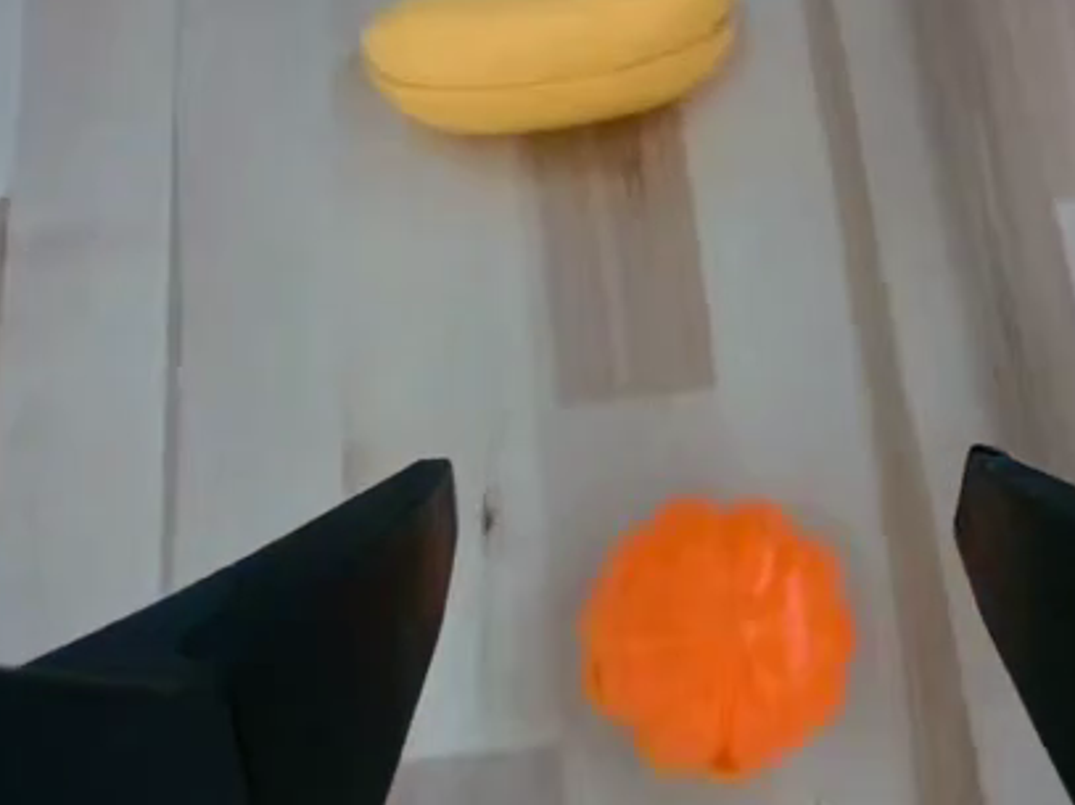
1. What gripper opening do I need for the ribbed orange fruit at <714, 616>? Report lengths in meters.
0.049 m
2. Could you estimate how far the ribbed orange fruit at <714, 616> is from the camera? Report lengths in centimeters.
15.6 cm
